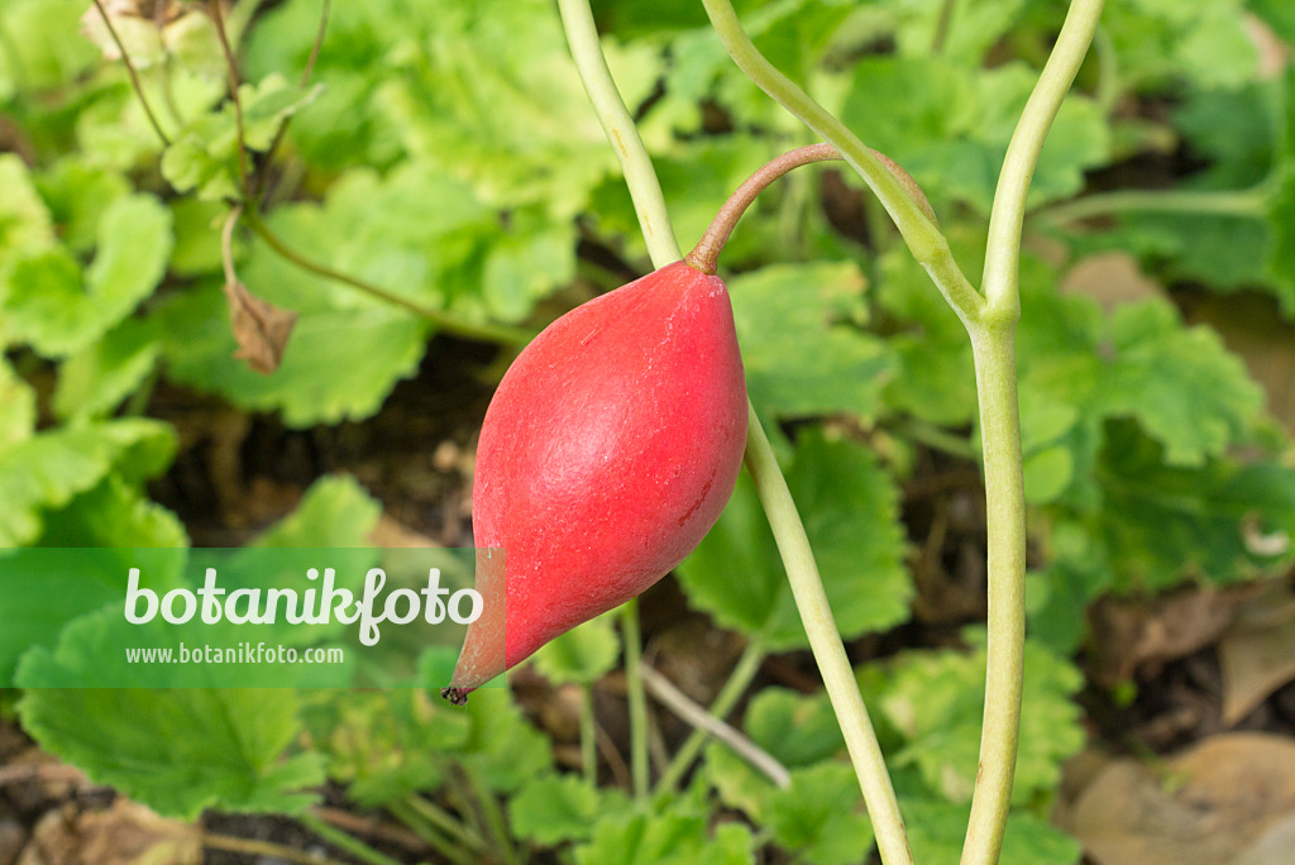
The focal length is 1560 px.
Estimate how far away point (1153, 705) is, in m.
0.34
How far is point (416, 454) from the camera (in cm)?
34.5
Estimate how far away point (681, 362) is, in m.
0.16
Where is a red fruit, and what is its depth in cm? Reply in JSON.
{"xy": [601, 460], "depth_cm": 16.0}
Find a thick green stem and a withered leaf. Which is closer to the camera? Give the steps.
Thick green stem: at (636, 699), depth: about 27.0 cm
Withered leaf: at (258, 328), depth: about 21.2 cm
Depths: 21.2 < 27.0
Closer to the camera: withered leaf
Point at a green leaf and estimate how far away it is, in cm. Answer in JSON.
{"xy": [180, 745], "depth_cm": 22.8}
